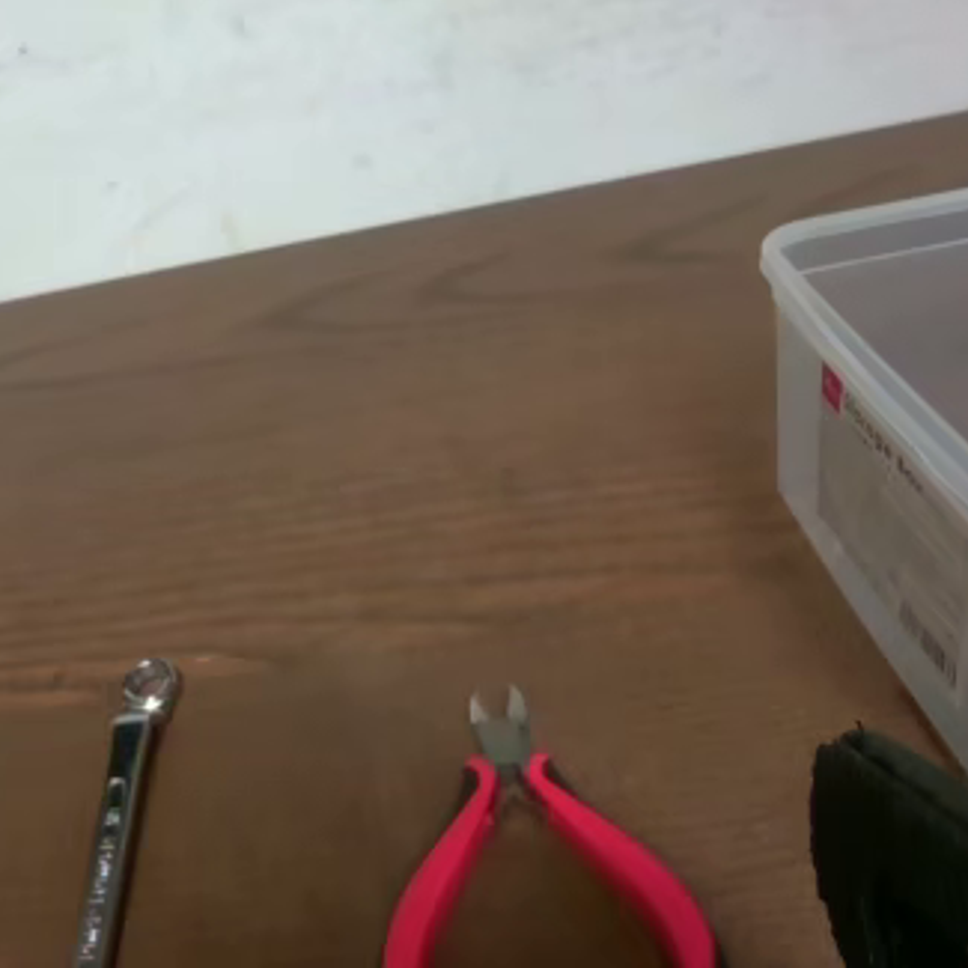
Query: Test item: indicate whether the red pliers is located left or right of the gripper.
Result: right
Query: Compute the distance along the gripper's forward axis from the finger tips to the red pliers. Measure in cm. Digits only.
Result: 14
